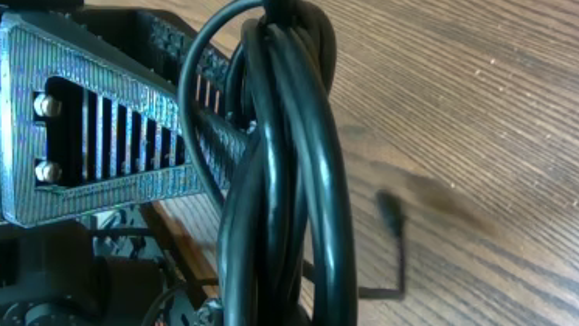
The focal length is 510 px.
Q1. What's the distance to point 264,171 from the camera position?
A: 9.2 in
B: 2.3 in
C: 3.6 in
D: 5.8 in
A1. C

Q2. How far off is point 374,95 from whoever took this picture?
A: 29.7 in
B: 14.7 in
A2. B

Q3. Let me know the depth of point 446,246.
A: 7.6 in
B: 12.1 in
A3. B

Q4. Would you say point 87,22 lies more than 3.1 in from where the camera is?
A: No
B: Yes
A4. B

Q5. Is point 97,92 farther from the camera than point 367,275?
A: No
B: Yes
A5. A

Q6. what is distance of point 446,93 to the camera
A: 21.1 in
B: 13.0 in
A6. B

